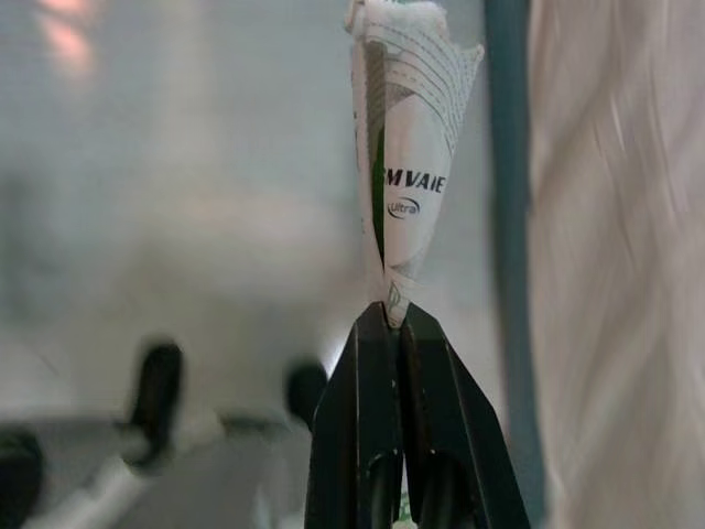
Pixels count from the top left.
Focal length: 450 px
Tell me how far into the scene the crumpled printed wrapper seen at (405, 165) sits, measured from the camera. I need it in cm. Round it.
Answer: 8 cm
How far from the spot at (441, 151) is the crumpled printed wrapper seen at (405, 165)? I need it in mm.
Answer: 7 mm
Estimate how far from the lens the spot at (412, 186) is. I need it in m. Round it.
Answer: 0.08 m
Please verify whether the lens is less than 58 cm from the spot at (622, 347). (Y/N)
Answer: Y
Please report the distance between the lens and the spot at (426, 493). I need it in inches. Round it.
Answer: 3 in
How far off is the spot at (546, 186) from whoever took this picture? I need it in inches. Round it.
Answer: 15 in
